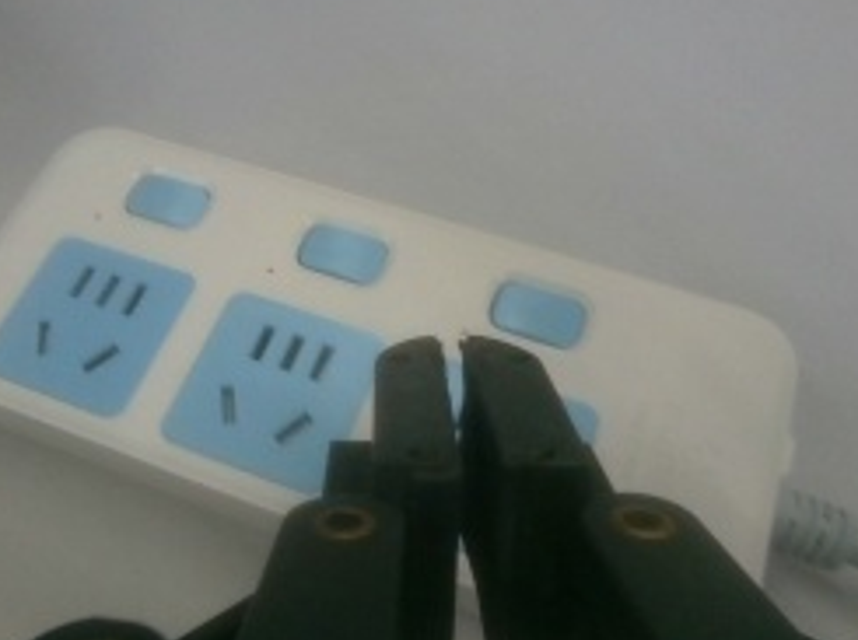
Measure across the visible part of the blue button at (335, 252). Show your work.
Real size ≈ 1.8 cm
Endpoints: (301, 243), (382, 265)
Size in the image = √((382 − 301)² + (265 − 243)²) = 84 px
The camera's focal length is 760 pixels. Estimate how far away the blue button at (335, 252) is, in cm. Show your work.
Depth = focal length × real size ÷ size in the image = 760 × 1.8 ÷ 84 = 16.3 cm
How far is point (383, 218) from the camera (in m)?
0.163
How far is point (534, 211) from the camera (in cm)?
19.9
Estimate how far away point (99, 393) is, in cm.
14.7
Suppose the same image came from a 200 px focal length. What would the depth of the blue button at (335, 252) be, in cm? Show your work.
Depth = focal length × real size ÷ size in the image = 200 × 1.8 ÷ 84 = 4.3 cm
